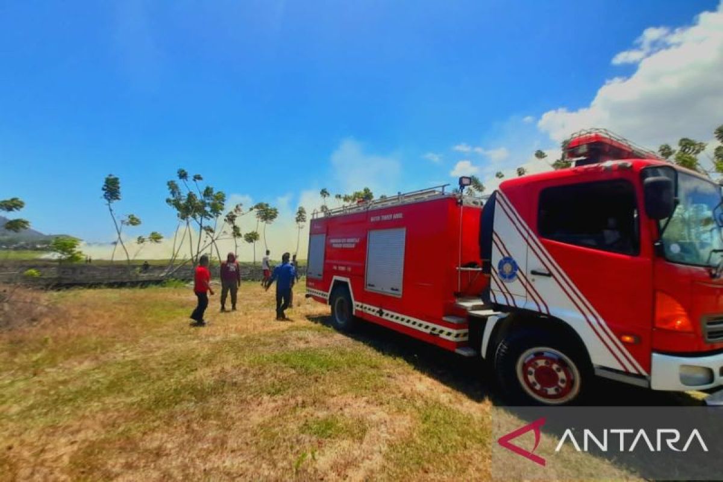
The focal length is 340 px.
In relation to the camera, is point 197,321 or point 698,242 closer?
point 698,242

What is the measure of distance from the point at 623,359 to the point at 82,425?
588 cm

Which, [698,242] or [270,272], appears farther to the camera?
[270,272]

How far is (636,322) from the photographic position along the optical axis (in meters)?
3.34

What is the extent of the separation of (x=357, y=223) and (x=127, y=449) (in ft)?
18.7

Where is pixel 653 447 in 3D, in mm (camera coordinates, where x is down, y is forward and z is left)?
(2153, 3518, -3045)

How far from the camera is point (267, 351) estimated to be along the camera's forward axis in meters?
6.50

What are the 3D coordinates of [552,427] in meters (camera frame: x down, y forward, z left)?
(2.14, 3.88, -2.20)

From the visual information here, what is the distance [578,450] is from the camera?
11.5 feet

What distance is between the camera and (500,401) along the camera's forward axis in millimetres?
4578

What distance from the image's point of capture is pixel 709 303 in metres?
3.20

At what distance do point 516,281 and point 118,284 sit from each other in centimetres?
1973

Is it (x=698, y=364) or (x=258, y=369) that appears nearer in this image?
(x=698, y=364)

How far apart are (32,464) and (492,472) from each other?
4.26 meters

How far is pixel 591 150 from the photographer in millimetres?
4297

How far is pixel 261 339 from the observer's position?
7.35 metres

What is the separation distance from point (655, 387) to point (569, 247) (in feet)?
5.03

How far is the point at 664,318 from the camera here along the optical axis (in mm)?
3197

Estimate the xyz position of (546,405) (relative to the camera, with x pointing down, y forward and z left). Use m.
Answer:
(1.94, 3.99, -2.19)

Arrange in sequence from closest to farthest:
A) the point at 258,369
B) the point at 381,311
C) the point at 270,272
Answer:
the point at 258,369, the point at 381,311, the point at 270,272

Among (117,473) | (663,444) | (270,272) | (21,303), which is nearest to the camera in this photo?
(117,473)

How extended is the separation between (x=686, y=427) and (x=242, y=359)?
6201mm

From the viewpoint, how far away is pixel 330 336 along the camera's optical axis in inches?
308
